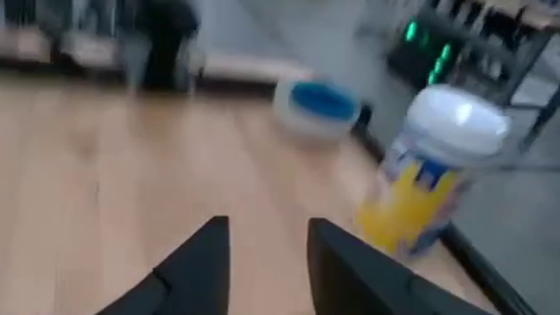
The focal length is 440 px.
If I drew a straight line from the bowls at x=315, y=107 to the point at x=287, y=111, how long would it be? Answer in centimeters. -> approx 7 centimeters
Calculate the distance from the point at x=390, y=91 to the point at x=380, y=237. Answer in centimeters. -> Roughly 302 centimeters in a straight line.
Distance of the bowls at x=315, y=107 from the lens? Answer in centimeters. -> Somewhere near 81 centimeters.
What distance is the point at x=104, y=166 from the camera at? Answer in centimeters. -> The camera is 57 centimeters from the point at x=104, y=166.
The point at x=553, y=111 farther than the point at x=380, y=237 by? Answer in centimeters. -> Depth difference is 292 centimeters.
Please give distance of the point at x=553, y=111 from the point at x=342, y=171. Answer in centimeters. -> I get 338 centimeters.
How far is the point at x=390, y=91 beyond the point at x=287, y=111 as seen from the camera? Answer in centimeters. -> That's about 268 centimeters.
